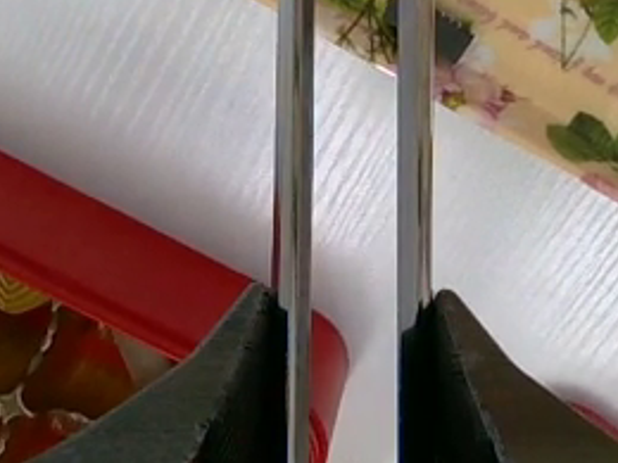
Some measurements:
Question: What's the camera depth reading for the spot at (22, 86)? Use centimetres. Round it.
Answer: 30

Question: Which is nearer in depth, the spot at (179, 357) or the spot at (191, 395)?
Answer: spot at (191, 395)

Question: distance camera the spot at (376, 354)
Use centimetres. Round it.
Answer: 31

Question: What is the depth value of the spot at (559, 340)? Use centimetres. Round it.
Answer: 30

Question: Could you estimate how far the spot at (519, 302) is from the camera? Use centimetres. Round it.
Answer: 30

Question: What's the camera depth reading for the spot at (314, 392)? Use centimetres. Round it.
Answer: 28

